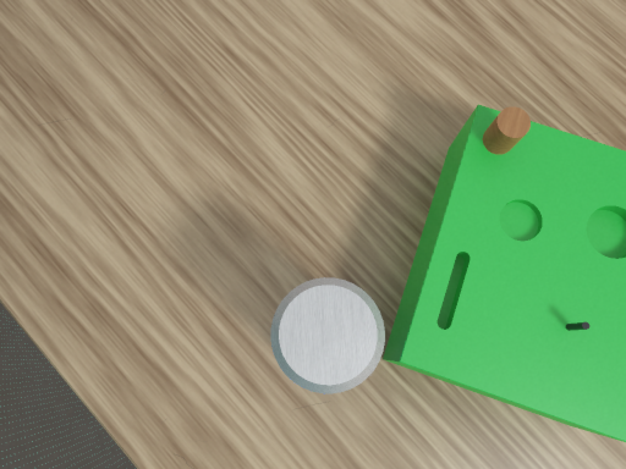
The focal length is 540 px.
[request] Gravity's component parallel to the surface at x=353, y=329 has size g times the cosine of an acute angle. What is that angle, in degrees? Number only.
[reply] 90
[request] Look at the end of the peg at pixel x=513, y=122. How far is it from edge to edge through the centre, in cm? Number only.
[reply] 2
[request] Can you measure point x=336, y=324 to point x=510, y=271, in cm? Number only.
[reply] 12
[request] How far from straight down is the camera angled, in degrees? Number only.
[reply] 12
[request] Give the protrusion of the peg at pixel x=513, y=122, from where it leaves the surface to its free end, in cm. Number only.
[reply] 3
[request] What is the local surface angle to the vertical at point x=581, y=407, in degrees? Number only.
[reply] 90
